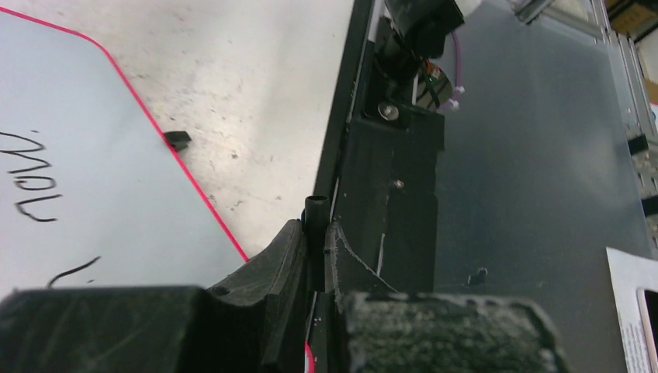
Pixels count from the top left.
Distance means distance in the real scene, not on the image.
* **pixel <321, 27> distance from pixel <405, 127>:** 19.6 cm
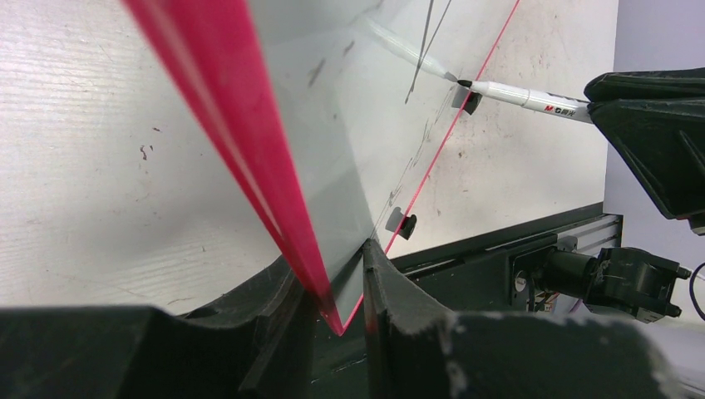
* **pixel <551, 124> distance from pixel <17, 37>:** 56.8 cm
